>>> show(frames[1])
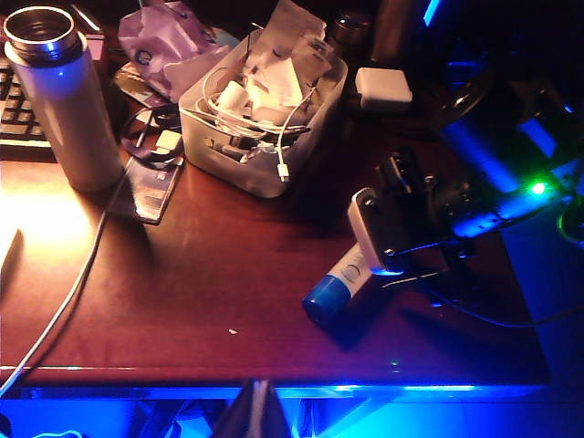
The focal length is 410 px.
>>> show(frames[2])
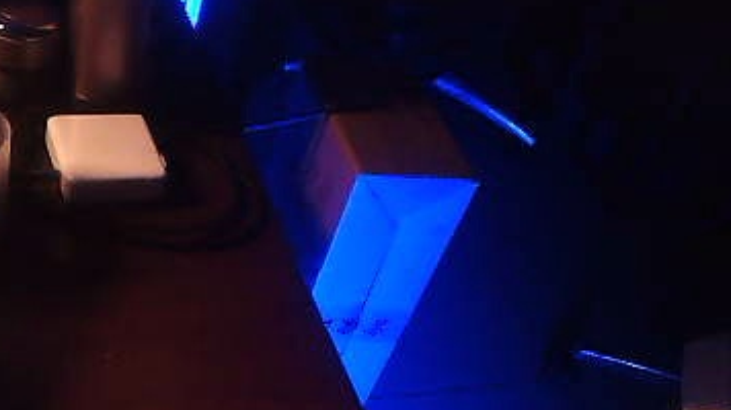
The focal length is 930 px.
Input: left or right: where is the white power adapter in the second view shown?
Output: Left.
